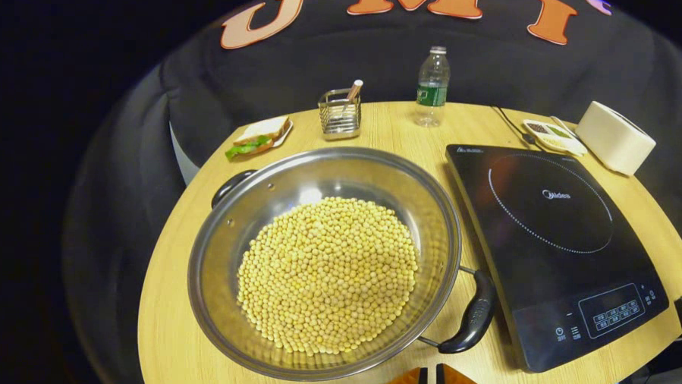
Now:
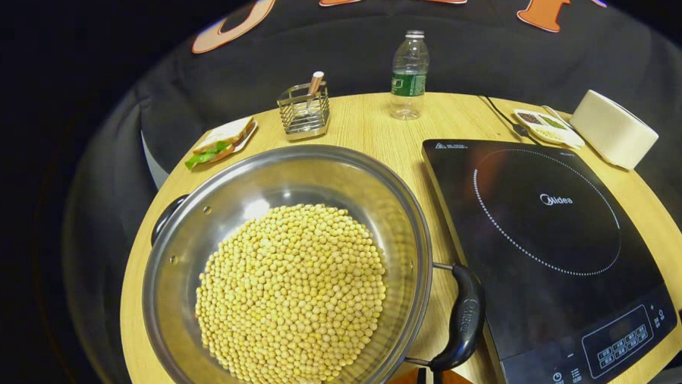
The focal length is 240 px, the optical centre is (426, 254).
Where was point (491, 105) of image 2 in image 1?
[503, 116]
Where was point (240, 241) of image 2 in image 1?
[295, 220]
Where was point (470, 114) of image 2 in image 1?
[484, 123]
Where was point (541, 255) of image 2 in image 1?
[542, 235]
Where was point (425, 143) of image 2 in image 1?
[448, 147]
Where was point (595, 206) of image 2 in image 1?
[591, 202]
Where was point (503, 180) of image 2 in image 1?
[514, 180]
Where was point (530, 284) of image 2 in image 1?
[534, 255]
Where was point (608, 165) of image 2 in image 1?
[608, 171]
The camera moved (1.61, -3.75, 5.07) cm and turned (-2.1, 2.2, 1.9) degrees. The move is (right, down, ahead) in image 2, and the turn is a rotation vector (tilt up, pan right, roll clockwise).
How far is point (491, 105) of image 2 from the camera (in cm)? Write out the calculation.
In image 1: (503, 116)
Lens distortion: too large to triangulate
Depth ≈ 44.9 cm
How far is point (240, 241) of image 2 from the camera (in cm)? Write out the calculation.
In image 1: (295, 220)
Lens distortion: too large to triangulate
Depth ≈ 20.0 cm
